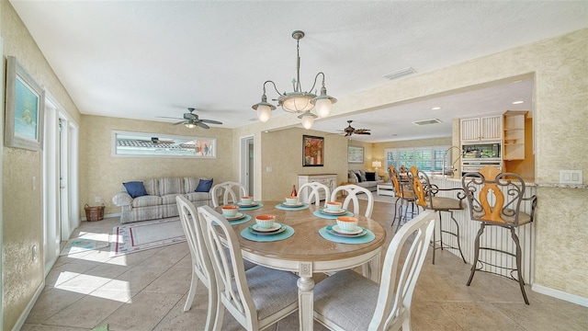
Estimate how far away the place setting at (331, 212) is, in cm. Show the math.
Edge pixels: (314, 214), (351, 212)
True size ≈ 34.6 cm
Size in pixels = sqrt((351 - 314)^2 + (214 - 212)^2) = 37 px
Focal length ≈ 210 px
Distance from the camera = focal length * true size / size in pixels = 210 * 34.6 / 37 = 196.4 cm
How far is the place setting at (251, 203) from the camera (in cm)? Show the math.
Edge pixels: (236, 204), (260, 202)
True size ≈ 25.6 cm
Size in pixels = sqrt((260 - 236)^2 + (204 - 202)^2) = 24 px
Distance from the camera = focal length * true size / size in pixels = 210 * 25.6 / 24 = 224.0 cm
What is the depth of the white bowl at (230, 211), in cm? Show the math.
Edge pixels: (221, 211), (238, 211)
True size ≈ 14.5 cm
Size in pixels = 238 - 221 = 17 px
Distance from the camera = focal length * true size / size in pixels = 210 * 14.5 / 17 = 179.1 cm
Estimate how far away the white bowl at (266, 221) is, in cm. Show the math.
Edge pixels: (255, 221), (275, 221)
True size ≈ 13.4 cm
Size in pixels = 275 - 255 = 20 px
Distance from the camera = focal length * true size / size in pixels = 210 * 13.4 / 20 = 140.7 cm
